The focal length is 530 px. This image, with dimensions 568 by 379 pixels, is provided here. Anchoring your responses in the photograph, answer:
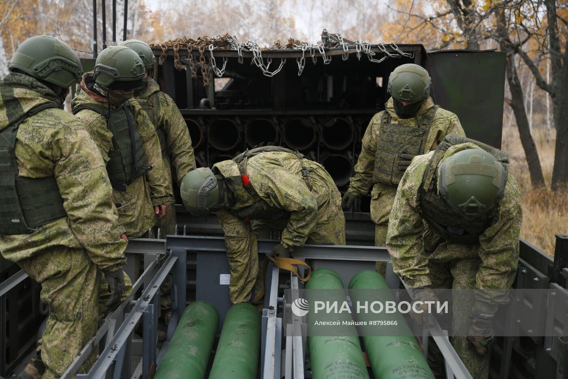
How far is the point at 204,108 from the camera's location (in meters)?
5.43

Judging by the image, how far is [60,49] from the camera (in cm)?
254

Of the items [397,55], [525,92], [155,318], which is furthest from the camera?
[525,92]

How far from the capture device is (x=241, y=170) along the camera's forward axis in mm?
3355

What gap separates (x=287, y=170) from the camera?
3.48 meters

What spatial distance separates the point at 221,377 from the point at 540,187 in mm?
7820

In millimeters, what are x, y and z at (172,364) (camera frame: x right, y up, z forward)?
(-552, -866, 2602)

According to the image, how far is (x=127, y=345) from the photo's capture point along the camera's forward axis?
8.82ft

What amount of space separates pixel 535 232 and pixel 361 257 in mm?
4299

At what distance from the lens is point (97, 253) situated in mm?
2527

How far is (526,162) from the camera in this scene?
13.6 metres

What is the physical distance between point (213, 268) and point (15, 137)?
1684 mm

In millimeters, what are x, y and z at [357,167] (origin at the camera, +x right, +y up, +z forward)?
(609, 185, 4344)

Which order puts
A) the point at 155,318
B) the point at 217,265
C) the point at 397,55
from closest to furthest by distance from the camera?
1. the point at 155,318
2. the point at 217,265
3. the point at 397,55

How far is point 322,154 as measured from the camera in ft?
18.1

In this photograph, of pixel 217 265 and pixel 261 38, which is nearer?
pixel 217 265

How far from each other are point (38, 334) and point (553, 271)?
309cm

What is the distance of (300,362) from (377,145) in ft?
7.27

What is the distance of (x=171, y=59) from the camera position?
16.0 feet

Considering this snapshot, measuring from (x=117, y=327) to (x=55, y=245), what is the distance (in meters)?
0.81

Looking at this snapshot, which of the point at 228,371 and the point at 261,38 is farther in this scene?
the point at 261,38

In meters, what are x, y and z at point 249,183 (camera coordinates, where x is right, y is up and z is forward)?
(-0.22, 0.04, 3.31)

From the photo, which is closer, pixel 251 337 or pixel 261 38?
pixel 251 337
